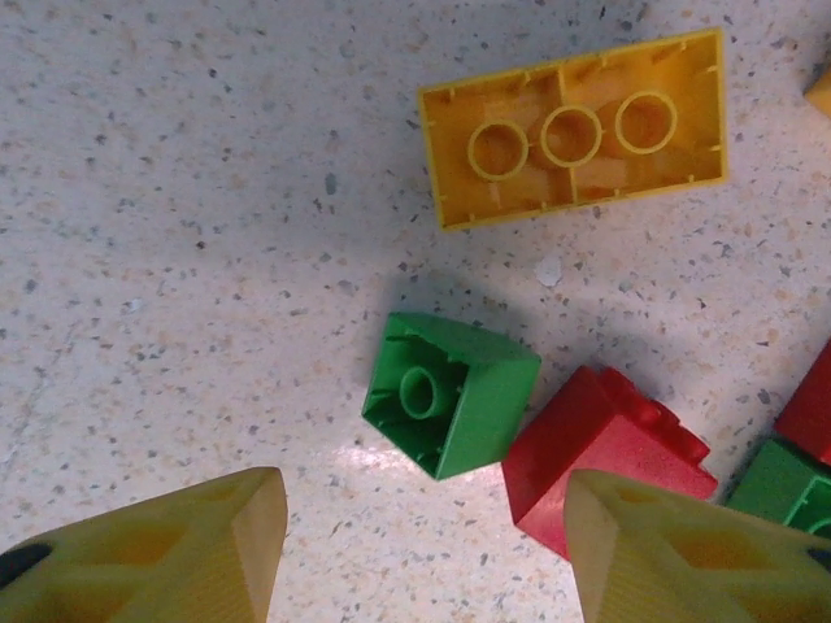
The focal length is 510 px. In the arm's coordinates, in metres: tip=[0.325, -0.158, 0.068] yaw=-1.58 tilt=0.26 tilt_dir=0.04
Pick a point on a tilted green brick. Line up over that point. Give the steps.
Tilted green brick: at (448, 390)
Where the gripper would land: (425, 415)
Offset right in the picture ≈ 0.006 m
Offset up in the picture ≈ 0.009 m
Picture right, in the arm's axes = (cos(yaw), sin(yaw)) = (cos(-1.58), sin(-1.58)) = (-0.009, -1.000)
Picture up, in the arm's axes = (-sin(yaw), cos(yaw)) = (1.000, -0.009)
Move = offset right · picture right + offset up · picture up = 0.006 · (-0.009, -1.000) + 0.009 · (1.000, -0.009) = (0.009, -0.006) m
Goal = tip + move = (0.325, -0.158) + (0.009, -0.006) = (0.334, -0.164) m
Distance to move = √(0.009² + (-0.006)²) = 0.011 m
Lined up before the move (within 0.02 m)? 0.011 < 0.02, so yes
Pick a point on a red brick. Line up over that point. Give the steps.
Red brick: at (600, 448)
Where the gripper would land: (425, 415)
Offset right in the picture ≈ 0.041 m
Offset up in the picture ≈ -0.003 m
Picture right, in the arm's axes = (cos(yaw), sin(yaw)) = (cos(-1.58), sin(-1.58)) = (-0.009, -1.000)
Picture up, in the arm's axes = (-sin(yaw), cos(yaw)) = (1.000, -0.009)
Move = offset right · picture right + offset up · picture up = 0.041 · (-0.009, -1.000) + (-0.003) · (1.000, -0.009) = (-0.003, -0.041) m
Goal = tip + move = (0.325, -0.158) + (-0.003, -0.041) = (0.322, -0.199) m
Distance to move = √((-0.003)² + (-0.041)²) = 0.041 m
Lined up before the move (within 0.02 m)? 0.041 ≥ 0.02, so no
